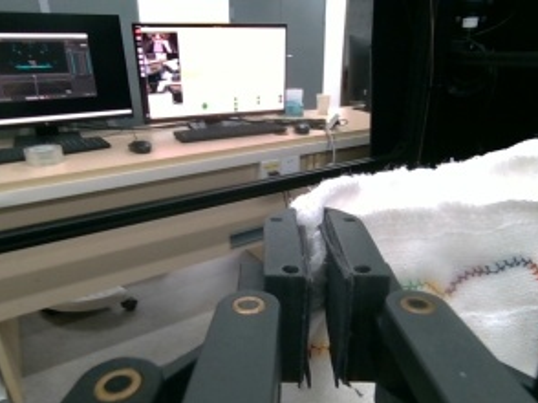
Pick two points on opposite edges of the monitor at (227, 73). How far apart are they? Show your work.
Actual size: about 60.4 cm
Edges: (139, 73), (284, 73)
Size in the image = 284 - 139 = 145 px
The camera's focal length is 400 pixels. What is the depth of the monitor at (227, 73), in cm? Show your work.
Depth = focal length * actual size / size in the image = 400 * 60.4 / 145 = 166.6 cm
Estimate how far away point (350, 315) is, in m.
0.079
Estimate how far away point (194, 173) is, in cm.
130.0
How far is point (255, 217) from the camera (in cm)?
153.2
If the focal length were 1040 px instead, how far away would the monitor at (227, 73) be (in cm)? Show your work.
Depth = focal length * actual size / size in the image = 1040 * 60.4 / 145 = 433.2 cm
